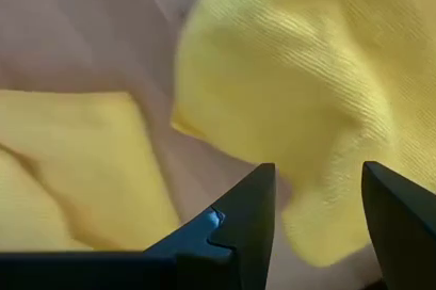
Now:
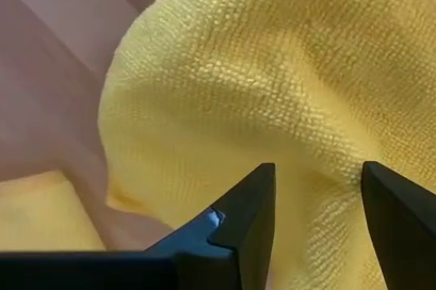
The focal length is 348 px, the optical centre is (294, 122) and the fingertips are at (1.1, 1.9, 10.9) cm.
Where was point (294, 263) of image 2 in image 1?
[312, 181]
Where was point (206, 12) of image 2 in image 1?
out of view
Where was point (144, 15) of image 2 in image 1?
out of view
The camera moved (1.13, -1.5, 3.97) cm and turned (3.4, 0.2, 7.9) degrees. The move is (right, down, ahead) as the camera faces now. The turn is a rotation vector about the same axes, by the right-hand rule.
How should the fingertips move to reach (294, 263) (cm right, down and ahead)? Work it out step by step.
In image 1: (312, 181)
Lens distortion: small
Without the rotation = (312, 181) rotated by (-3.4, -0.2, -7.9) degrees = (320, 199)
Shift in y = 199 − 263 = -64 px
Pixels from centre = 199 − 122 = 77 px
Depth = (focal length × move down − pixels from centre × move ahead) ÷ shift = (348 × (-1.5) − 77 × 3.97) ÷ (-64) = (-522 − 305.69) ÷ (-64) = -827.69 ÷ (-64) = 12.9 cm
Right of the camera = (x − centre x) × depth ÷ focal length = (294 − 294) × 12.9 ÷ 348 = 0.0 cm
Down from the camera = (y − centre y) × depth ÷ focal length = (263 − 122) × 12.9 ÷ 348 = 5.2 cm
Offset = (right, down, depth) − fingertips = (0.0, 5.2, 12.9) − (1.1, 1.9, 10.9) = (-1.1, 3.3, 2.0) cm
Between the fingers? no
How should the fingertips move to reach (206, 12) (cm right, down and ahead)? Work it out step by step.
In image 1: out of view, so can't triangulate
Depth by eye ≈ 9.7 cm
Right of the camera = (x − centre x) × depth ÷ focal length = (206 − 294) × 9.7 ÷ 348 = -2.5 cm
Down from the camera = (y − centre y) × depth ÷ focal length = (12 − 122) × 9.7 ÷ 348 = -3.1 cm
Offset = (right, down, depth) − fingertips = (-2.5, -3.1, 9.7) − (1.1, 1.9, 10.9) = (-3.6, -5.0, -1.2) cm
Between the fingers? no
